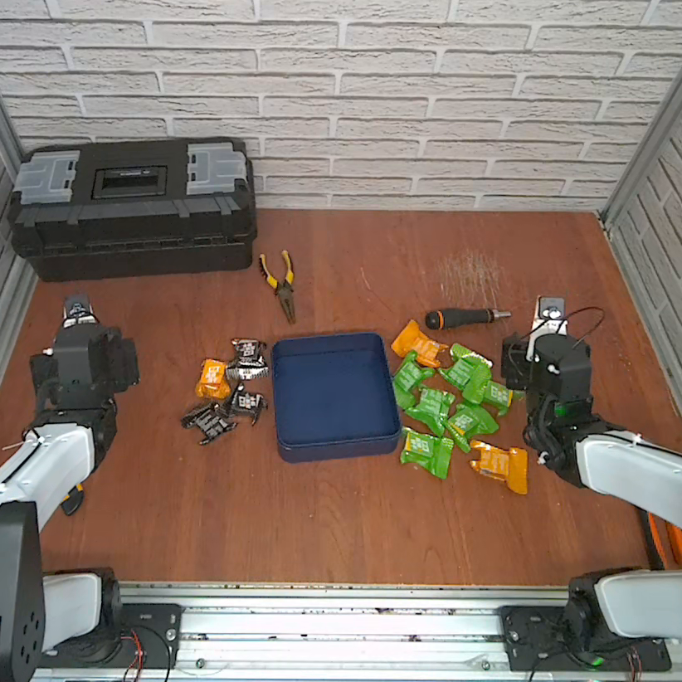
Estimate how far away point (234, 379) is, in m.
0.969
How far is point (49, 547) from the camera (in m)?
0.831
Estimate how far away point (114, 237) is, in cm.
102.9
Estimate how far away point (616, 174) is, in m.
1.198
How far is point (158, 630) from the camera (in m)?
0.754
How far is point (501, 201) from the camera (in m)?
1.261
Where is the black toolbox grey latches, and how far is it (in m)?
(148, 206), 0.999 m
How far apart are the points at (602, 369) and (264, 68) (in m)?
0.765
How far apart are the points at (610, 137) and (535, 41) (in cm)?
27.8
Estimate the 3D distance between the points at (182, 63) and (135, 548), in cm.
75.7
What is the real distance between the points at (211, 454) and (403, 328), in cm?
38.3
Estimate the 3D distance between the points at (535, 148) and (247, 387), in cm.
70.9
